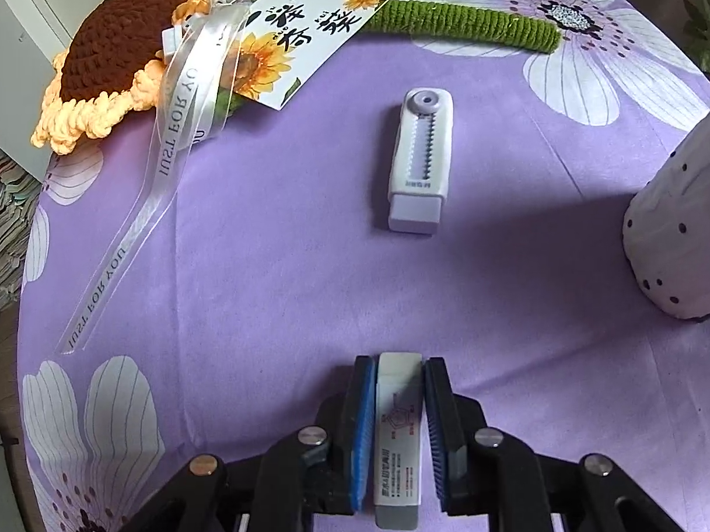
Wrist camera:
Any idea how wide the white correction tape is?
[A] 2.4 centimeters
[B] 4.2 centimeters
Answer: [A]
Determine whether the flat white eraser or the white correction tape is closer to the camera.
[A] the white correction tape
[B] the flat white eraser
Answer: [B]
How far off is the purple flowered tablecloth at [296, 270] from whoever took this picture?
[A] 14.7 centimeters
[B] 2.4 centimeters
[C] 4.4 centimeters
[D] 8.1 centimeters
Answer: [A]
